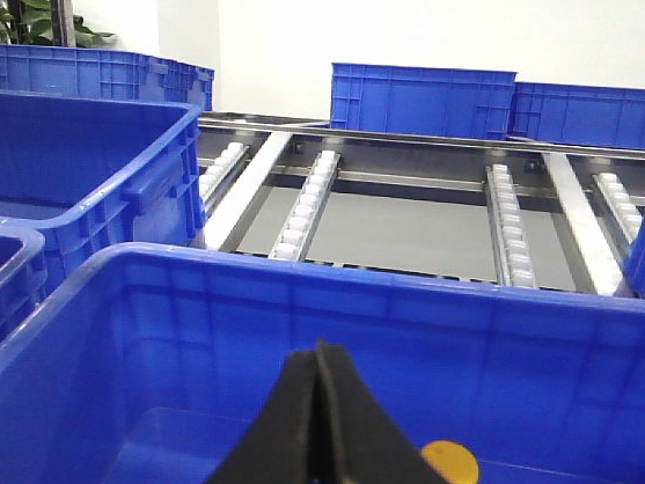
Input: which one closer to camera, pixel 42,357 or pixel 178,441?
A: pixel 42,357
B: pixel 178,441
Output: A
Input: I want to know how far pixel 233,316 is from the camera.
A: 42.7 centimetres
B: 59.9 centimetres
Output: A
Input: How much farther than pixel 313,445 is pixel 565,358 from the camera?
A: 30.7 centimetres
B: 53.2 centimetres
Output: A
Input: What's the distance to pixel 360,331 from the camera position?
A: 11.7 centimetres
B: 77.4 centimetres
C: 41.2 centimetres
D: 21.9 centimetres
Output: C
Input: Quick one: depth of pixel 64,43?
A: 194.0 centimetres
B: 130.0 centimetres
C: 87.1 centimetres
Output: A
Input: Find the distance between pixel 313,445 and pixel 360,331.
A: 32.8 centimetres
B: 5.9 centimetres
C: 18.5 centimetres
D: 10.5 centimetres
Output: A
